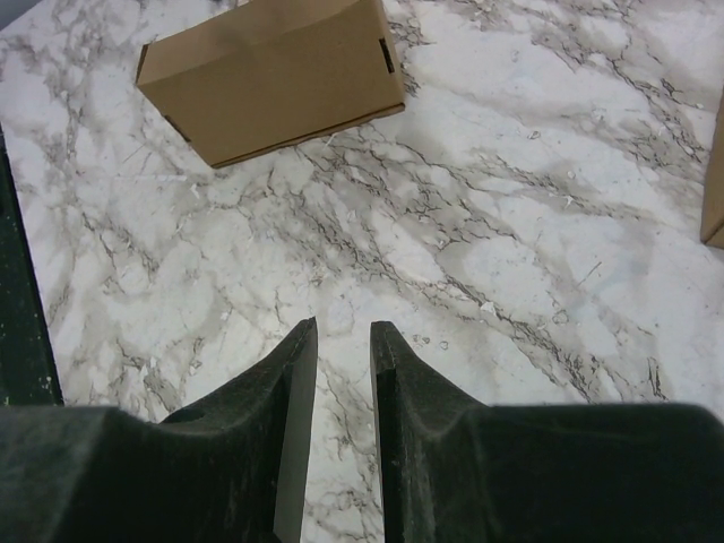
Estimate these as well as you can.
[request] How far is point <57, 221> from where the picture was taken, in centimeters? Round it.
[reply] 44 centimeters
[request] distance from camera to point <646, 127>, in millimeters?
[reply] 298 millimeters
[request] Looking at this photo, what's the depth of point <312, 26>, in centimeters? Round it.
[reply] 29 centimeters
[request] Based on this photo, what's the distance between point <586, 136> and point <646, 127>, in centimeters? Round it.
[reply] 4 centimeters
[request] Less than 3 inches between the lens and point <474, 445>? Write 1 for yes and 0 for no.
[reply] 1
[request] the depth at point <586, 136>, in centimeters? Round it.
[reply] 31 centimeters
